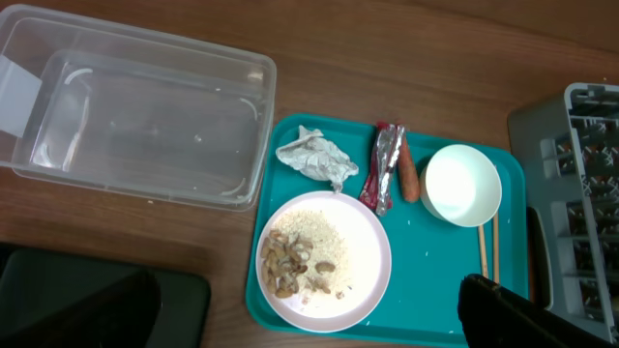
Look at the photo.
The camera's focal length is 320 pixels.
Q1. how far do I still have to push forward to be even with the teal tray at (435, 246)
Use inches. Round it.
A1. 12

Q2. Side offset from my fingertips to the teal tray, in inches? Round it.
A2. right: 7

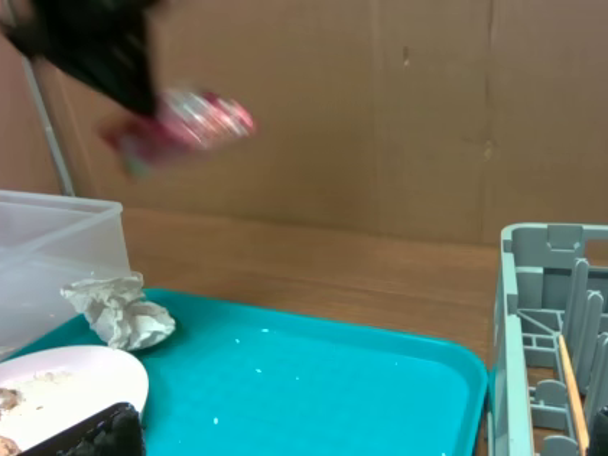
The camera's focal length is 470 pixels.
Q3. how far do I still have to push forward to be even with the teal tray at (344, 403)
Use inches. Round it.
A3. 8

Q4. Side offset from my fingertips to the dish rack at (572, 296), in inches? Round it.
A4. right: 7

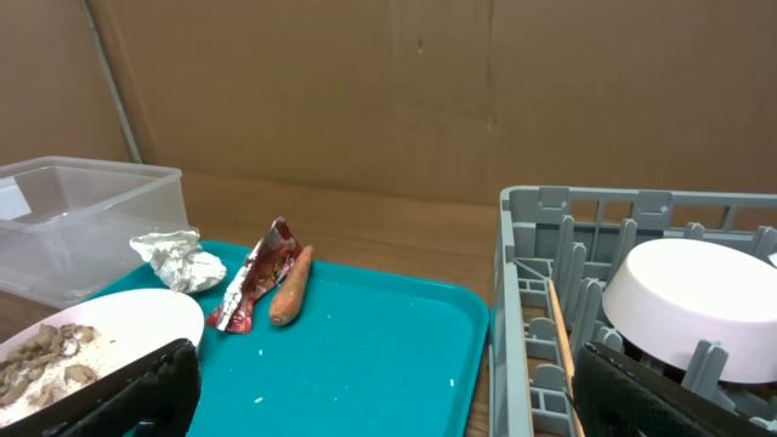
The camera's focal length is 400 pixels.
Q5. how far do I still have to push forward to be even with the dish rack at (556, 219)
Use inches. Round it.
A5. 12

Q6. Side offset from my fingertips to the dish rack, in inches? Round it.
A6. right: 7

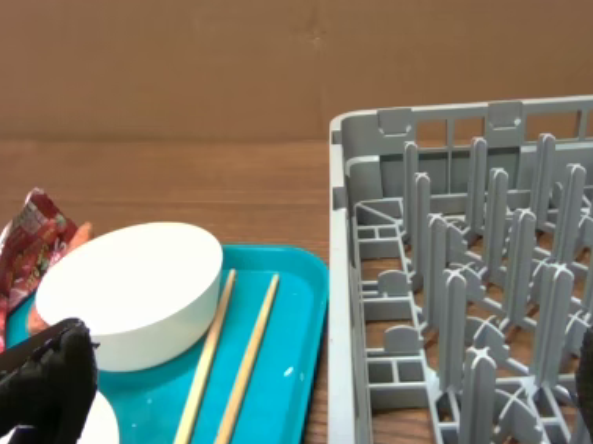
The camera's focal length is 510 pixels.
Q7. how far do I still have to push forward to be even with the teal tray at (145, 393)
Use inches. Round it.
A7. 6

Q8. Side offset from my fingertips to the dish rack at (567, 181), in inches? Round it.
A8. right: 7

